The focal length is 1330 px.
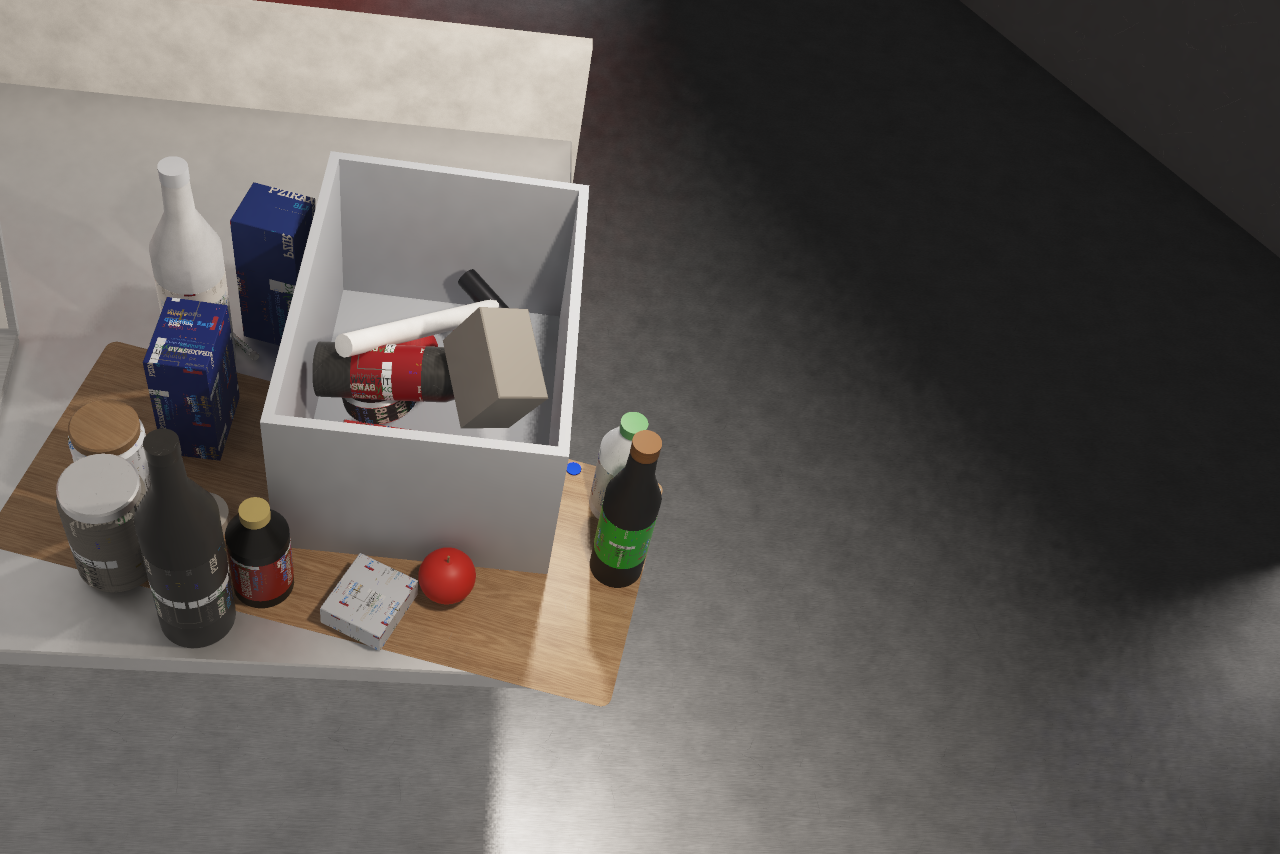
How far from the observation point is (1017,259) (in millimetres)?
3009

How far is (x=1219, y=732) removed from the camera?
2323mm

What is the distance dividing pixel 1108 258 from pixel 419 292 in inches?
76.07

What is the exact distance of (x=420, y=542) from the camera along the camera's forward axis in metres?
1.45

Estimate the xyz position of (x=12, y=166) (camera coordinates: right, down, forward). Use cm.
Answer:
(-82.2, -34.1, 174.8)

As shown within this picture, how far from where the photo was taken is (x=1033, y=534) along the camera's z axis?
2530 mm

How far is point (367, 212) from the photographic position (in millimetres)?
1594

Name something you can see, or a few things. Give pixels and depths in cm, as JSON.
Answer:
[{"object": "block", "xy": [494, 368], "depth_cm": 133.2}, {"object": "box", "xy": [269, 256], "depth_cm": 151.2}]

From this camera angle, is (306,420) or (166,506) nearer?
(166,506)

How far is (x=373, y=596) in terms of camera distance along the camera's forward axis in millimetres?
1403

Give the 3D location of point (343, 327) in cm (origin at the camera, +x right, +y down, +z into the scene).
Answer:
(-36.9, -12.4, 166.0)

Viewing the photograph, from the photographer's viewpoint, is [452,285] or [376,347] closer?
[376,347]

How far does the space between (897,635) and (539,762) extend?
0.68 m

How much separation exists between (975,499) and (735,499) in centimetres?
47.5

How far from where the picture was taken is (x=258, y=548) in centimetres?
133.2

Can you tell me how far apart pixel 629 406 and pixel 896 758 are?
82.5cm

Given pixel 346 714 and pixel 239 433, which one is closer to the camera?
pixel 239 433

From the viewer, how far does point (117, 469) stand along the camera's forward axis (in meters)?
1.32
